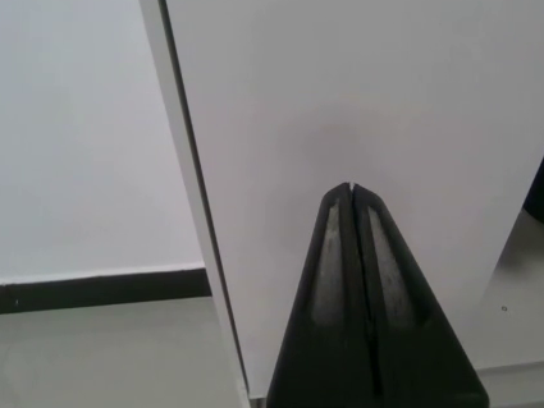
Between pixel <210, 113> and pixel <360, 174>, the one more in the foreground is pixel <210, 113>.
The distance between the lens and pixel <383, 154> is 28.9 cm.
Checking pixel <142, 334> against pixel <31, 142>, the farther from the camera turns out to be pixel <142, 334>.
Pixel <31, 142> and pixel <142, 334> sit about 37.6 cm from each other.
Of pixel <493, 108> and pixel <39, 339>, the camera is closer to pixel <493, 108>.
